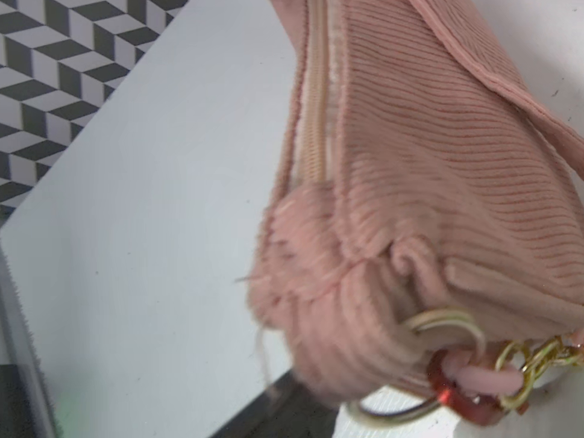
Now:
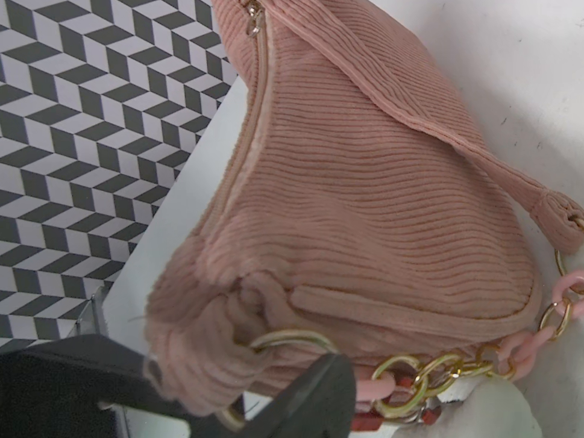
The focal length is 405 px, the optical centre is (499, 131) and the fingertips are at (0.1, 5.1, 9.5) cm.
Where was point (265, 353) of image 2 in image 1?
[423, 337]
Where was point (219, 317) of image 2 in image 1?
[375, 289]
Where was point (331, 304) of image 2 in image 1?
[481, 281]
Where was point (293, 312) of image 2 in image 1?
[445, 289]
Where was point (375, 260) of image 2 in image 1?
[498, 232]
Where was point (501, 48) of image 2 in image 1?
[552, 15]
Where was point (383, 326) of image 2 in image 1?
[514, 309]
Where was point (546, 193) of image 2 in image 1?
out of view
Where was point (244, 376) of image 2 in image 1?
[405, 364]
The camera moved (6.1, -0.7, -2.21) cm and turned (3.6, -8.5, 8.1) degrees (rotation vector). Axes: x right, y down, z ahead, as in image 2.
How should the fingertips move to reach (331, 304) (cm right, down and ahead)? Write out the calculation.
Same point in image 1: (481, 281)
Lens distortion: small
Corrected for the turn = (481, 281) rotated by (-3.6, 8.5, -8.1) degrees = (565, 309)
Parallax in x = 565 − 331 = 234 px
Pixels from centre = 565 − 499 = 66 px
Depth = (focal length × move right − pixels from centre × move ahead) ÷ parallax = (405 × 6.1 − 66 × (-2.21)) ÷ 234 = (2470.5 − (-145.86)) ÷ 234 = 2616.36 ÷ 234 = 11.2 cm
Right of the camera ≈ -4.7 cm
Down from the camera ≈ 4.5 cm
From the fingertips = (right, down, depth) − fingertips = (-4.7, 4.5, 11.2) − (0.1, 5.1, 9.5) = (-4.8, -0.6, 1.7) cm
Between the fingers? no
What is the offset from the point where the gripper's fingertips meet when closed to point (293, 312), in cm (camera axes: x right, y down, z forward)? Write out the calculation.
Same point in image 1: (445, 289)
Lens distortion: small
Corrected for the turn = (445, 289) rotated by (-3.6, 8.5, -8.1) degrees = (530, 320)
Parallax in x = 530 − 293 = 237 px
Pixels from centre = 530 − 499 = 31 px
Depth = (focal length × move right − pixels from centre × move ahead) ÷ parallax = (405 × 6.1 − 31 × (-2.21)) ÷ 237 = (2470.5 − (-68.51)) ÷ 237 = 2539.01 ÷ 237 = 10.7 cm
Right of the camera ≈ -5.5 cm
Down from the camera ≈ 4.5 cm
From the fingertips = (right, down, depth) − fingertips = (-5.5, 4.5, 10.7) − (0.1, 5.1, 9.5) = (-5.6, -0.6, 1.2) cm
Between the fingers? no
